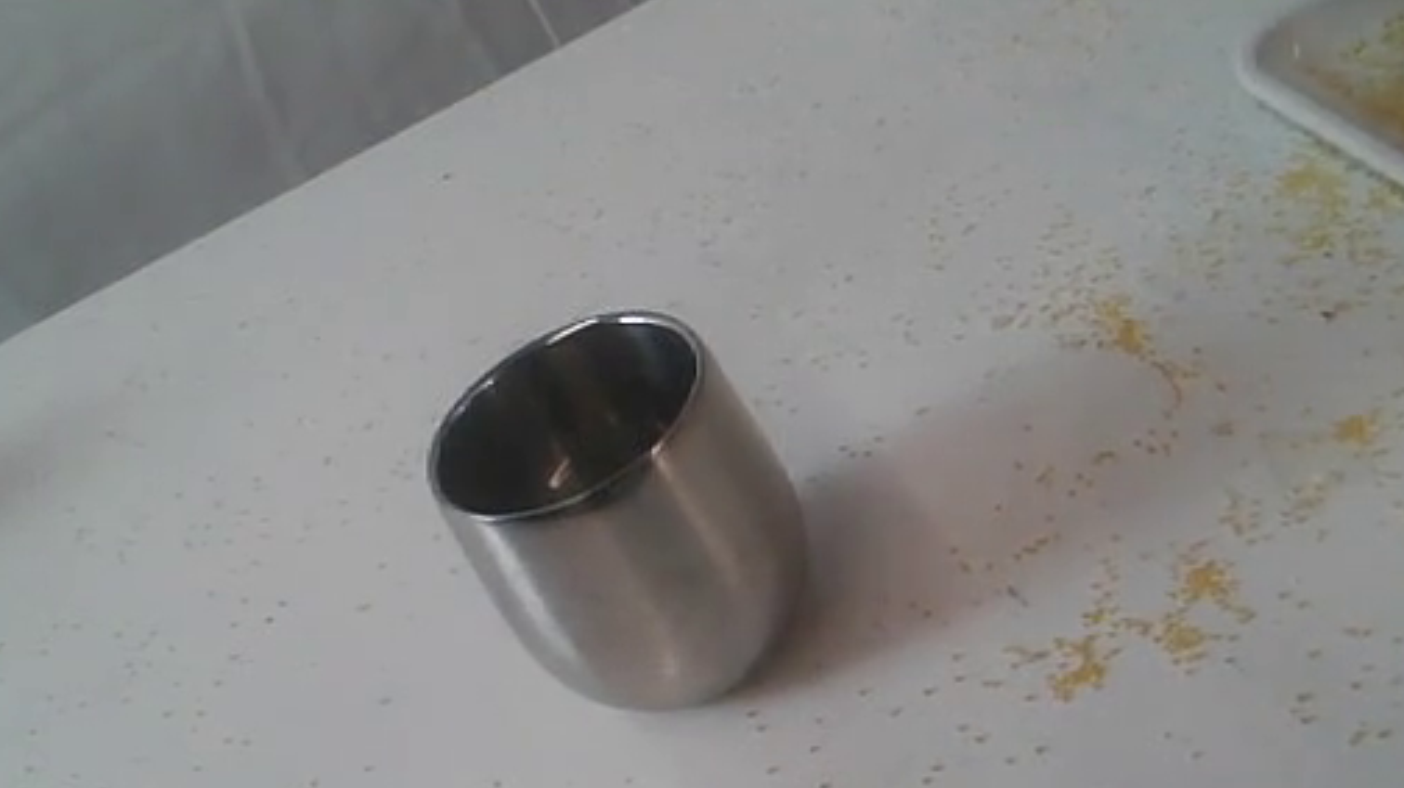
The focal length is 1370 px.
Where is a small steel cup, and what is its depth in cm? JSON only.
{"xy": [619, 513], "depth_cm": 27.9}
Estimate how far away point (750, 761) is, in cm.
31.1
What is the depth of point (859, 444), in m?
0.377
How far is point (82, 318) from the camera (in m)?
0.674
